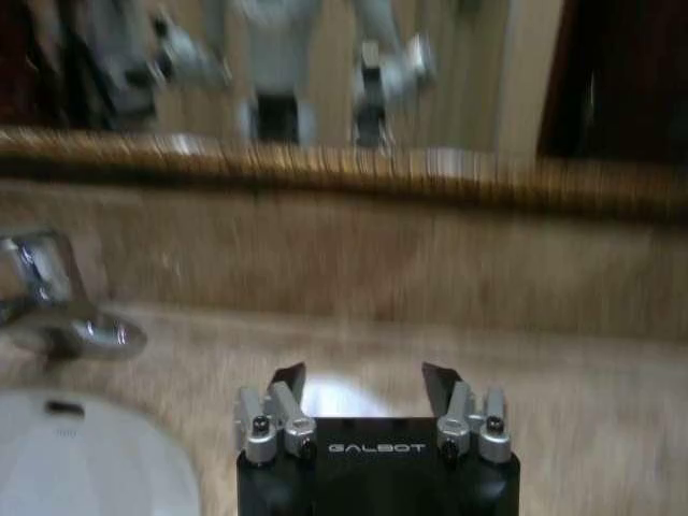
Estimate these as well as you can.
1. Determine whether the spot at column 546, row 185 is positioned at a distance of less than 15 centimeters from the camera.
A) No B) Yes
A
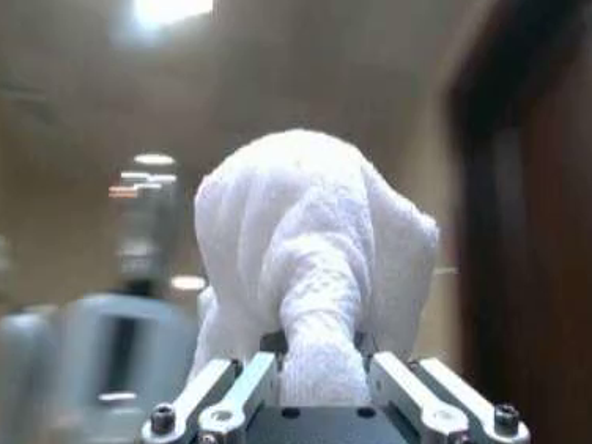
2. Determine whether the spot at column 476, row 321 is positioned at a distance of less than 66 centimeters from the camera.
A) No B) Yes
A
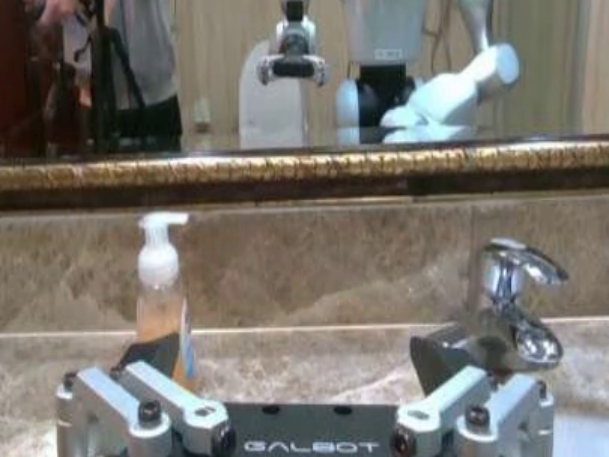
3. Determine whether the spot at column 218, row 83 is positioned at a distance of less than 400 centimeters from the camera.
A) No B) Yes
B
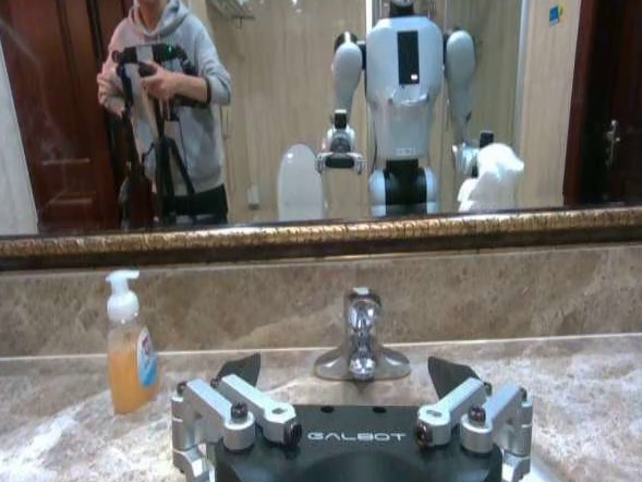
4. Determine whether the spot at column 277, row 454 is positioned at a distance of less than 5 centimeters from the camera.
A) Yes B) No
B
